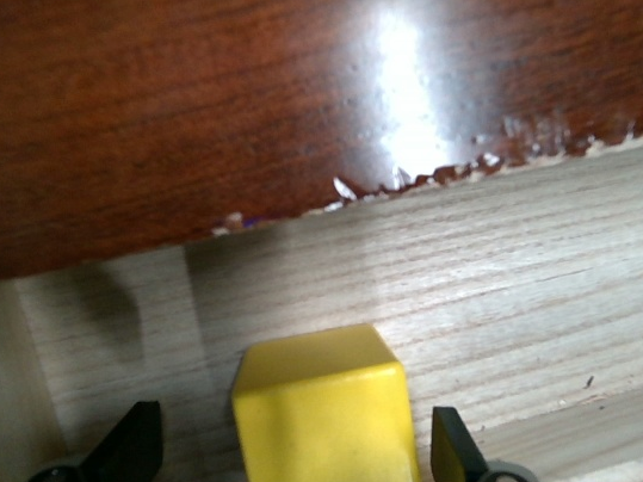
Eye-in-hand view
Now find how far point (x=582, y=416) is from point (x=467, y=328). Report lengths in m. Approximately 0.058 m.
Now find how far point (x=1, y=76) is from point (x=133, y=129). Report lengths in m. Approximately 0.024 m.
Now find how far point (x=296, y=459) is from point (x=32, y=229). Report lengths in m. Approximately 0.093 m.
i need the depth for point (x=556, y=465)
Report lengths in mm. Roughly 155 mm from the viewpoint.
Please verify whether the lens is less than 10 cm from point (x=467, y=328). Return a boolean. False
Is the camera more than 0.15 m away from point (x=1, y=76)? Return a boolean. False
